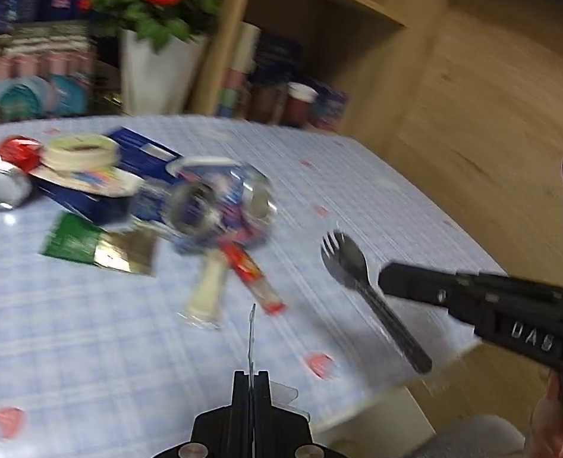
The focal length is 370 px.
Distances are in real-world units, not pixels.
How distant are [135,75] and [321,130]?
20.53 inches

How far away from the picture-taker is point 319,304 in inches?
14.46

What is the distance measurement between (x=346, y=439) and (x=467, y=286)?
2.513ft

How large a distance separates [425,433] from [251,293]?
0.828 metres

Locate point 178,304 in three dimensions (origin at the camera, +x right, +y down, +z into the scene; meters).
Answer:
(-0.090, 0.064, 0.306)

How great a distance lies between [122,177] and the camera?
0.364 meters

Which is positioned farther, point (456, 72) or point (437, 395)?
point (437, 395)

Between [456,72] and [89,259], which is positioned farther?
[456,72]

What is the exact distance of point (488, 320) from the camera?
143 millimetres

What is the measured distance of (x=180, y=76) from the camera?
2.165ft

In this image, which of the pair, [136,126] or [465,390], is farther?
[465,390]

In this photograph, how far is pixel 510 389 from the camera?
2.261ft

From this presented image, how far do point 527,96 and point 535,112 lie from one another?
0.040m

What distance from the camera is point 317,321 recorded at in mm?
347

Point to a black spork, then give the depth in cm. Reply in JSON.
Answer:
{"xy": [361, 278], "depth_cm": 22.0}

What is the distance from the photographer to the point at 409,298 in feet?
0.635

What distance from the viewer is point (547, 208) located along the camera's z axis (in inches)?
24.91

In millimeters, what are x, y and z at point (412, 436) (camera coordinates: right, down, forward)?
(369, 540, 826)
